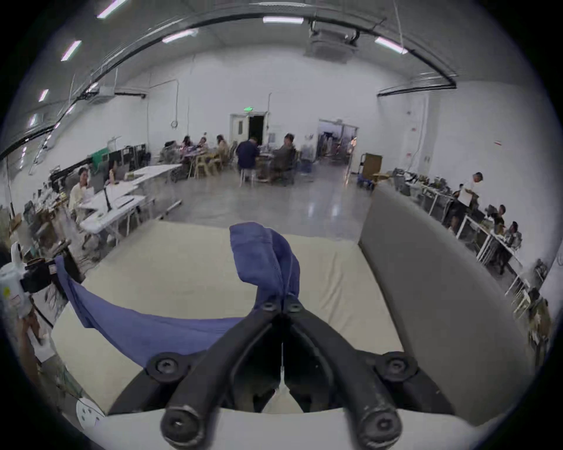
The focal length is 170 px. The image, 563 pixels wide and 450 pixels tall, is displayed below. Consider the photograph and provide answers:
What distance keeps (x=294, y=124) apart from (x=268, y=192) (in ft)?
12.854

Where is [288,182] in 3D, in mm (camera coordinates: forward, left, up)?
(4494, -197, 1165)

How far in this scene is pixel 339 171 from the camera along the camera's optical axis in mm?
6773

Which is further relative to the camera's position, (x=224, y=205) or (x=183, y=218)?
(x=224, y=205)

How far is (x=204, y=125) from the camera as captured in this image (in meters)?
5.748

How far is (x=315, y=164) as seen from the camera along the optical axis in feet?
19.474

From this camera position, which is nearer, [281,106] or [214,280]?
[214,280]

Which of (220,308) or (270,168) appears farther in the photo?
(270,168)

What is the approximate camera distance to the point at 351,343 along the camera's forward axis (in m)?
0.576

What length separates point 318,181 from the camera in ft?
16.215

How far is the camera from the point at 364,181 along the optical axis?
4.752 meters

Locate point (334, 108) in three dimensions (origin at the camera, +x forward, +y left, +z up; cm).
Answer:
(533.7, -208.0, 461.6)

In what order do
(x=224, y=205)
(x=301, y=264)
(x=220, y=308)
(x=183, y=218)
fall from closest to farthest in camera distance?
(x=220, y=308) < (x=301, y=264) < (x=183, y=218) < (x=224, y=205)

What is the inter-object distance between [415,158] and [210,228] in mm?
7703

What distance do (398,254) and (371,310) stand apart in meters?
0.332

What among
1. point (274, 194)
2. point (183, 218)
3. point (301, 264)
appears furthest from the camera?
point (274, 194)

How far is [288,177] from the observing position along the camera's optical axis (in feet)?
14.917

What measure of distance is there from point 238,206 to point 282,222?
0.933 m

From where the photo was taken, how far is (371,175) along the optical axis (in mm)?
4584

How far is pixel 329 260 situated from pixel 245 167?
120.95 inches

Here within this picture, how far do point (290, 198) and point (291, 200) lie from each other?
0.369 ft

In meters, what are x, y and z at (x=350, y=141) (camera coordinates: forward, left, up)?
(6.137, -2.940, 3.587)

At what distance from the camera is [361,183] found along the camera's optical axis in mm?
5141
